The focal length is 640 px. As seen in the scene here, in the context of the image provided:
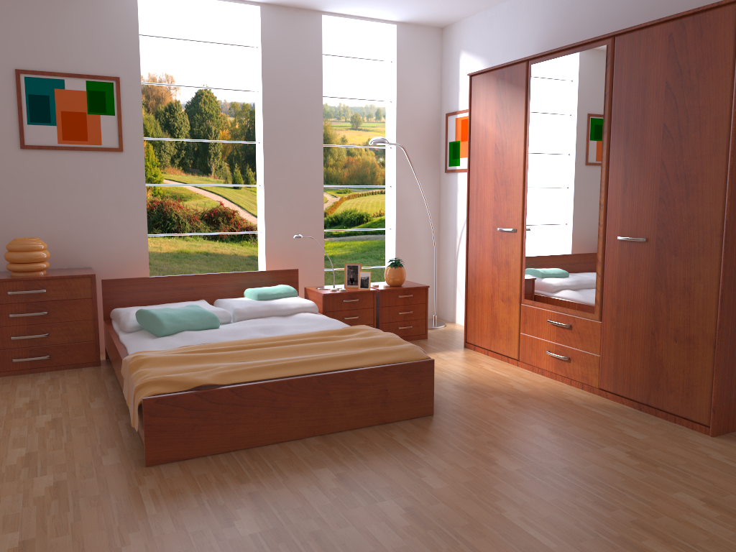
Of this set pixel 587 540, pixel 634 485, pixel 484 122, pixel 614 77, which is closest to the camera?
pixel 587 540

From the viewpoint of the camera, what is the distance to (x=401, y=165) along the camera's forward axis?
5578mm

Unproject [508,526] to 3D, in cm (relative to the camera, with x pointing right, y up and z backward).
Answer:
(48, -86, -219)

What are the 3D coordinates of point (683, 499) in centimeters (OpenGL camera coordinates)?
(118, -84, -239)

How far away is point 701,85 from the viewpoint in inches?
116

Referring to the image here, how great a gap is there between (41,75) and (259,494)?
3349mm

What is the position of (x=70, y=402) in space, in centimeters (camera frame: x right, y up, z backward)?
(-163, -70, -350)

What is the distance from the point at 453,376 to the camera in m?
4.02

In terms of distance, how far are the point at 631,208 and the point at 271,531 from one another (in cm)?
241

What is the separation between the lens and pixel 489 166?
4388 mm

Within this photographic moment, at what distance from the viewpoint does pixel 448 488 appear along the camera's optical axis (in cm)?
248

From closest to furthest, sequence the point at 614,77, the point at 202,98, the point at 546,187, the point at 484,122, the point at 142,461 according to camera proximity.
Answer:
1. the point at 142,461
2. the point at 614,77
3. the point at 546,187
4. the point at 484,122
5. the point at 202,98

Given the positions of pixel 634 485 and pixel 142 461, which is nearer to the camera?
pixel 634 485

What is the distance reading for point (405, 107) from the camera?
553 centimetres

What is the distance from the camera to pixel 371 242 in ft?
24.5

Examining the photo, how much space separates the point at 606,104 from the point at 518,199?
0.87 m

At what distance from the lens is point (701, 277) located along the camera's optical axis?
3010mm

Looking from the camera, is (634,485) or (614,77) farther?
(614,77)

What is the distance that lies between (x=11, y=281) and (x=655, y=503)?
12.3ft

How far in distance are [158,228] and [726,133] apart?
543 cm

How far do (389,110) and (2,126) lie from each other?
2.98m

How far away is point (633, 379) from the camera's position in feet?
11.2

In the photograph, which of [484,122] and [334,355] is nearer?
[334,355]
